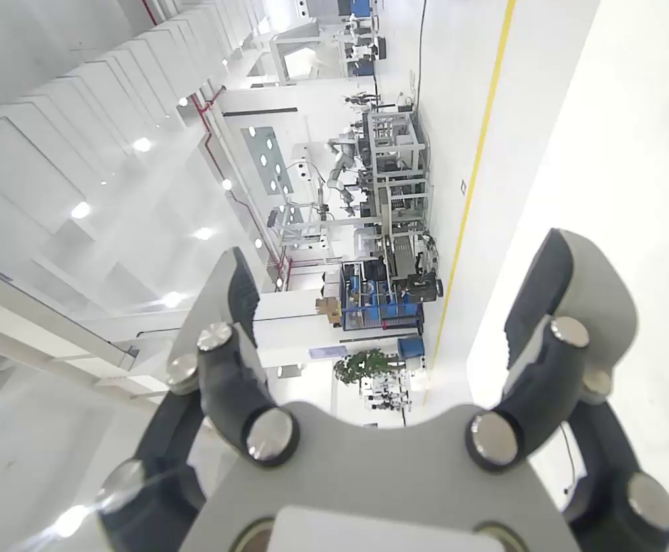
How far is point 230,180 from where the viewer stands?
21.141 feet

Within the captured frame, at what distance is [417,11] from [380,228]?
2.976m

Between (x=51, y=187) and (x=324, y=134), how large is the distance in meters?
4.307

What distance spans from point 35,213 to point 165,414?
4.063m

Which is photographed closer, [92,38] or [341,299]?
[92,38]

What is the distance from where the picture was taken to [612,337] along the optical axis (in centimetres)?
6.7

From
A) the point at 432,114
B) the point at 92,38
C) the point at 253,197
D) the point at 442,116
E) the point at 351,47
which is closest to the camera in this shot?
the point at 442,116

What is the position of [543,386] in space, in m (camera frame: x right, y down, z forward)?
(0.046, 0.024, 0.062)

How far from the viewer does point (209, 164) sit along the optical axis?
5870 millimetres

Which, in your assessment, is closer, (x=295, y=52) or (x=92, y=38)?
(x=92, y=38)

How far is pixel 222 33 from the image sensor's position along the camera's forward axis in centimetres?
454.5

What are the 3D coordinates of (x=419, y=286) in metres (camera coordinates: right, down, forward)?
(1.245, 0.124, 4.153)

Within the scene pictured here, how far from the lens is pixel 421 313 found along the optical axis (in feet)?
18.234

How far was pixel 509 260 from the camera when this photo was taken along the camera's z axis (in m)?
0.454

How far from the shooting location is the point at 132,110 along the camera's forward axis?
3.574 metres

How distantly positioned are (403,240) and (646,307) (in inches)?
173.87

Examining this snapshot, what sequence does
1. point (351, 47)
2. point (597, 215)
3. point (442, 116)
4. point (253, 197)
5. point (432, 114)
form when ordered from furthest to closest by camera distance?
point (253, 197) > point (351, 47) > point (432, 114) > point (442, 116) > point (597, 215)

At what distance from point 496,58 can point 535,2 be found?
44.8cm

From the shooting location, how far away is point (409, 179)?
394.0 centimetres

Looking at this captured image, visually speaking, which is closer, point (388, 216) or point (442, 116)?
point (442, 116)

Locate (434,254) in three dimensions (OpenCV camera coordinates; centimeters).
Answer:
(148.7, -32.6, 411.2)

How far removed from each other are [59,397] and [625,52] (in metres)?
6.006

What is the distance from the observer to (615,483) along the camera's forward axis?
0.060 metres
